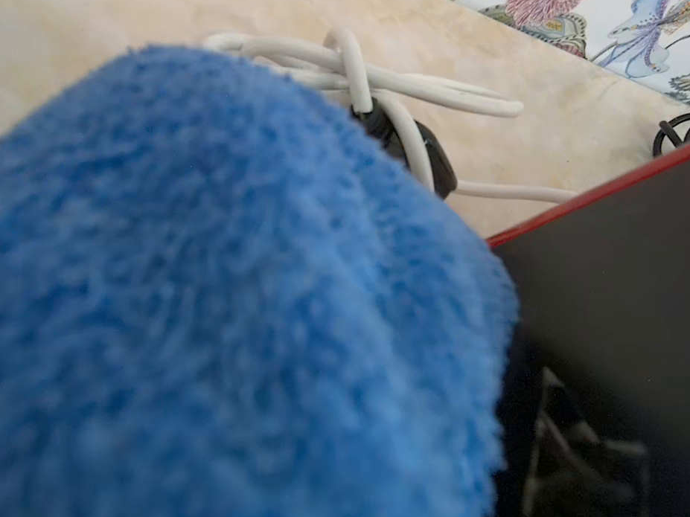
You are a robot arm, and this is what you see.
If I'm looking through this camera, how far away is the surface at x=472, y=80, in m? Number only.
0.331

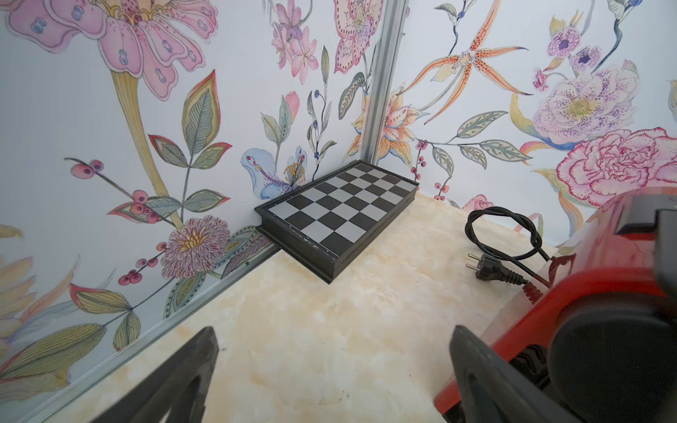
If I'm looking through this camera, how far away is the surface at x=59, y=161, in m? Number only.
0.184

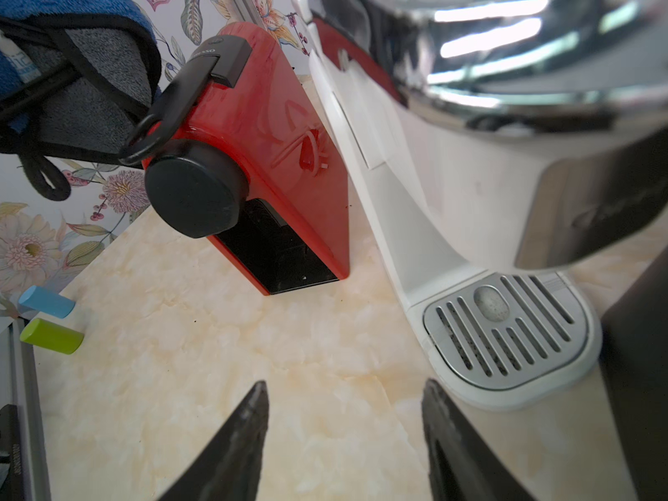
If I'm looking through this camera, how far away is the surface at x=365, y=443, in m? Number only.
0.218

